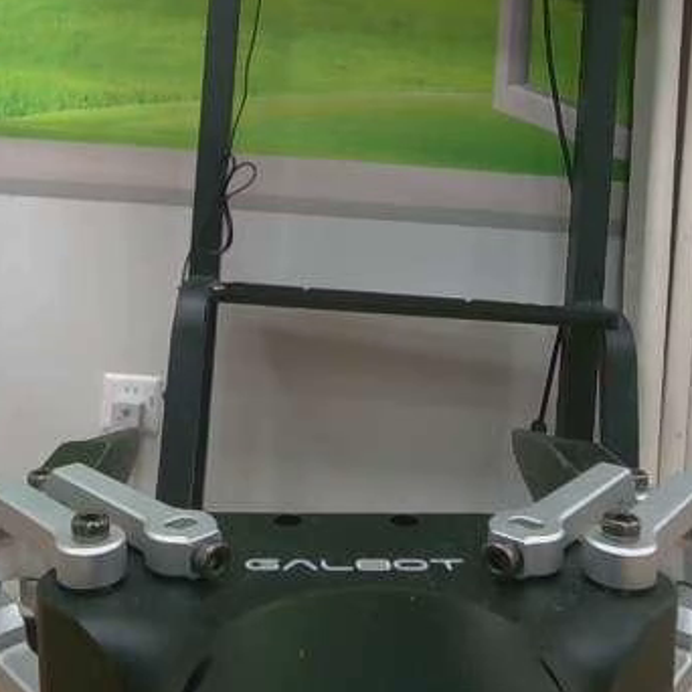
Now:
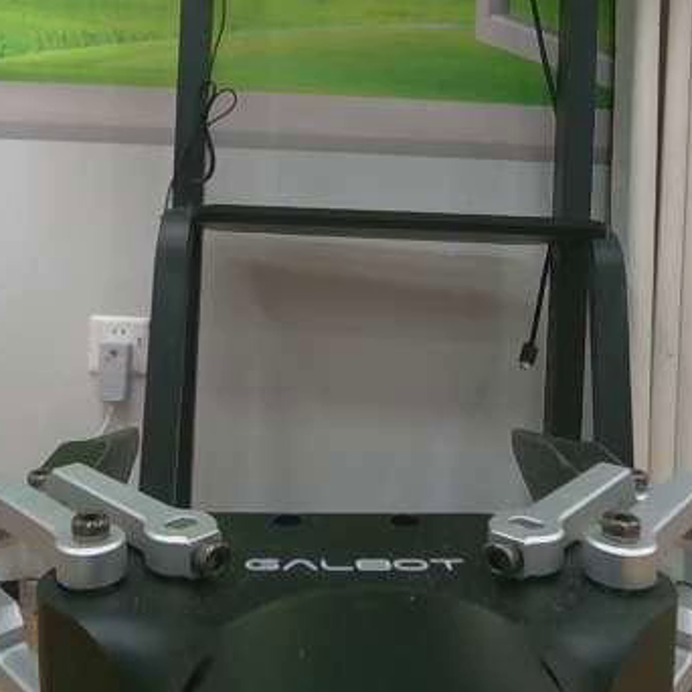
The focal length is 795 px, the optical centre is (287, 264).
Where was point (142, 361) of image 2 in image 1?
[154, 420]
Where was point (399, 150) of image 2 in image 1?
[415, 218]
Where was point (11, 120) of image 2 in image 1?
[31, 178]
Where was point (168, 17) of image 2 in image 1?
[190, 80]
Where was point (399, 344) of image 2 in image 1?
[409, 410]
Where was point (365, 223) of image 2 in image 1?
[381, 309]
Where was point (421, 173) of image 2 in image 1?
[436, 240]
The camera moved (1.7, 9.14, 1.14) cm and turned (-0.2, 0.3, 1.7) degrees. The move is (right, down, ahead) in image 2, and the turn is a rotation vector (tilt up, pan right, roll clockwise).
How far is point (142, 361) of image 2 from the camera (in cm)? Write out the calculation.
Match in image 1: (154, 420)
Lens distortion: small
Corrected for the turn = (154, 420) rotated by (0.2, -0.3, -1.7) degrees = (154, 421)
Shift in y = 421 - 361 = 60 px
Pixels from centre = 421 - 264 = 157 px
Depth = (focal length * move down - pixels from centre * move ahead) / shift = (795 * 9.14 - 157 * 1.14) / 60 = (7266.3 - 178.98) / 60 = 7087.32 / 60 = 118.1 cm
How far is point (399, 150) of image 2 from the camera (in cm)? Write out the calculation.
Match in image 1: (415, 218)
Lens distortion: small
Corrected for the turn = (415, 218) rotated by (0.2, -0.3, -1.7) degrees = (409, 212)
Shift in y = 212 - 150 = 62 px
Pixels from centre = 212 - 264 = -52 px
Depth = (focal length * move down - pixels from centre * move ahead) / shift = (795 * 9.14 - (-52) * 1.14) / 62 = (7266.3 - (-59.28)) / 62 = 7325.58 / 62 = 118.2 cm
